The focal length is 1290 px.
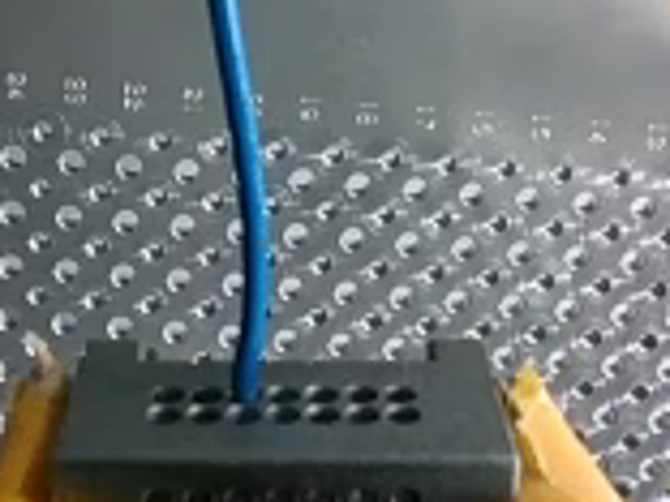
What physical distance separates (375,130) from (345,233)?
1.54 inches

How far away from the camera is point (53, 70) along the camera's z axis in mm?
430

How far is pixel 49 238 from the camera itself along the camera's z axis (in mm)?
448

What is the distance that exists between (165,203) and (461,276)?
0.108 meters

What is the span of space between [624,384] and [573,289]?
0.043 m

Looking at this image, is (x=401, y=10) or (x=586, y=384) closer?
(x=401, y=10)

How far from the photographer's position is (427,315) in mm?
466

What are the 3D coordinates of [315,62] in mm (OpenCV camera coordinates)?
(-7, -64, 435)

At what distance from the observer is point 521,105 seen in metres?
0.444

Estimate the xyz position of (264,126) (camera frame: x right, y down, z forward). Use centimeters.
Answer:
(-2.4, -4.3, 44.0)

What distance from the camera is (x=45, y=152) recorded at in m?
0.438

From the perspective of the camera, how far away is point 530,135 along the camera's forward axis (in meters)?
0.447

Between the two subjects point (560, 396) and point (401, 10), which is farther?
point (560, 396)

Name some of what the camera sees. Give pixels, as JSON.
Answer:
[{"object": "grey connector", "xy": [285, 435]}, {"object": "blue cable", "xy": [234, 79]}]

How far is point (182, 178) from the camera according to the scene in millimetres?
446

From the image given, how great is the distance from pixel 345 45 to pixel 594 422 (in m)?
0.169

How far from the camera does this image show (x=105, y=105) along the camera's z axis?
0.435m

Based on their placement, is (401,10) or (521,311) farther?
(521,311)
